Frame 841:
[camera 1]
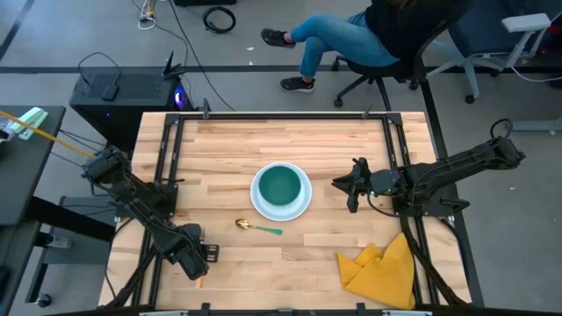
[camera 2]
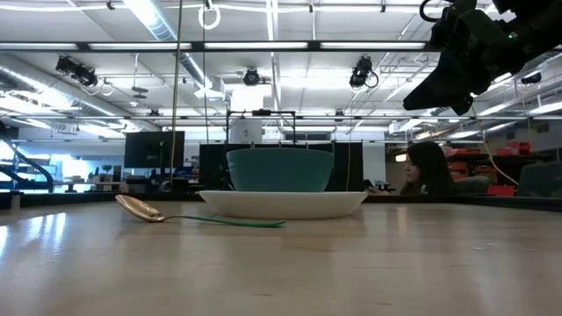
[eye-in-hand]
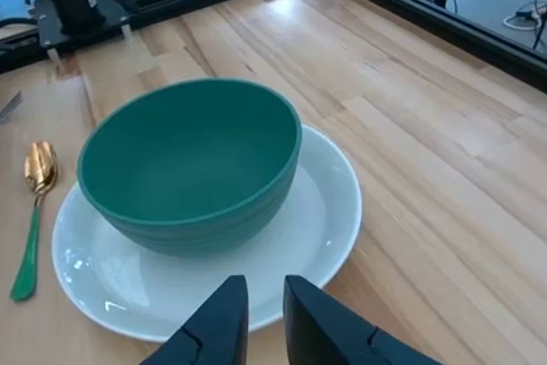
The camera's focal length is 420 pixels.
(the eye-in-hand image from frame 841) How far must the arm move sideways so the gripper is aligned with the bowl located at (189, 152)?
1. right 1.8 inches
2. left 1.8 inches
2
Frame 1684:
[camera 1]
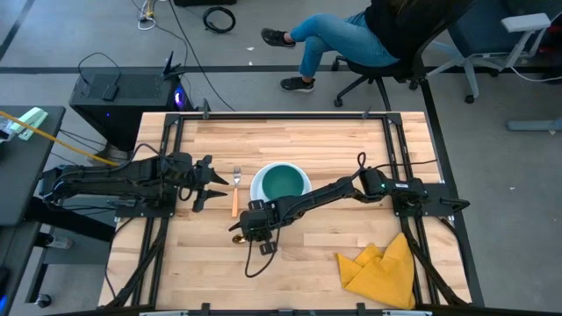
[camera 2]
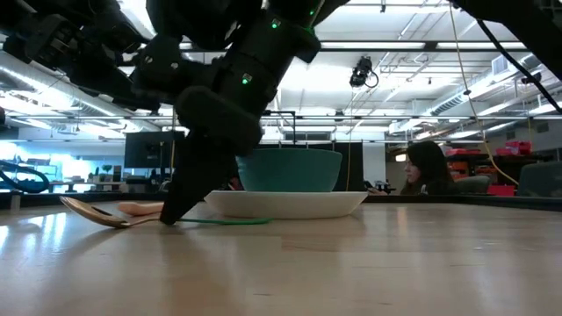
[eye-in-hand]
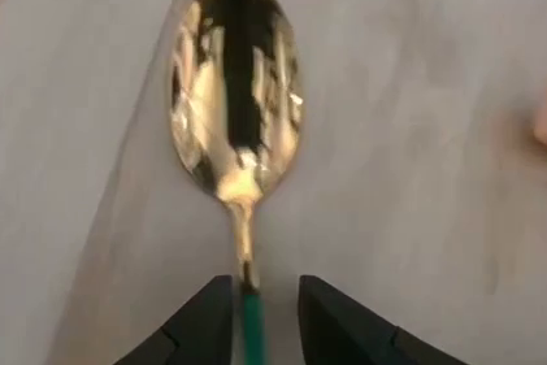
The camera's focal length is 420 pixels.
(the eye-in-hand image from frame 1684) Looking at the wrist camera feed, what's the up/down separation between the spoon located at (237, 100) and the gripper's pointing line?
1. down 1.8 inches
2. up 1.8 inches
2
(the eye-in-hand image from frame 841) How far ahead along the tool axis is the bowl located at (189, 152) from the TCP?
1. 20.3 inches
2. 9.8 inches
2
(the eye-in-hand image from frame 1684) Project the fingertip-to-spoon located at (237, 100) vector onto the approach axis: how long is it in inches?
0.4 inches
